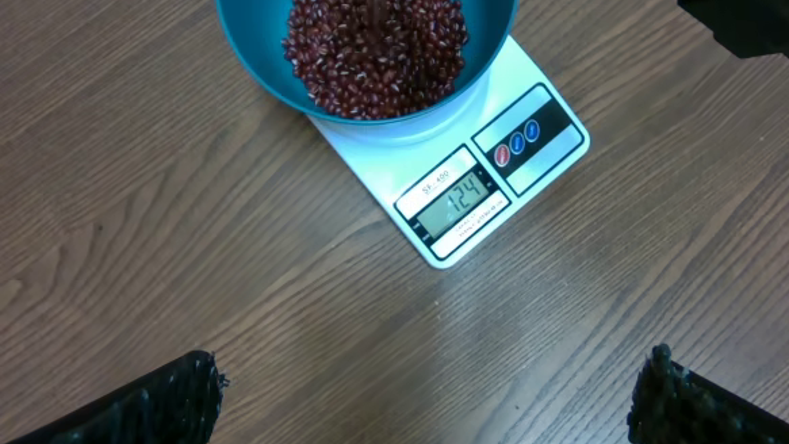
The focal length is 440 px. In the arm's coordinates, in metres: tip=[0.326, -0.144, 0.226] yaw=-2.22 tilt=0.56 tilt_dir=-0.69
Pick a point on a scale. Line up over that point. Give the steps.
Scale: pixel (550, 87)
Where the gripper would land: (425, 300)
Offset right in the image ≈ 0.089 m
Offset up in the image ≈ 0.157 m
Image right, in the arm's axes = (cos(yaw), sin(yaw)) = (cos(-2.22), sin(-2.22)) = (-0.605, -0.797)
Image up, in the arm's axes = (-sin(yaw), cos(yaw)) = (0.797, -0.605)
Move = offset right * image right + offset up * image up = 0.089 * (-0.605, -0.797) + 0.157 * (0.797, -0.605) = (0.071, -0.166) m
Goal = tip + move = (0.326, -0.144) + (0.071, -0.166) = (0.397, -0.310) m
Length of the move = sqrt(0.071^2 + (-0.166)^2) = 0.181 m
Lined up before the move (within 0.02 m)? 0.181 >= 0.02, so no
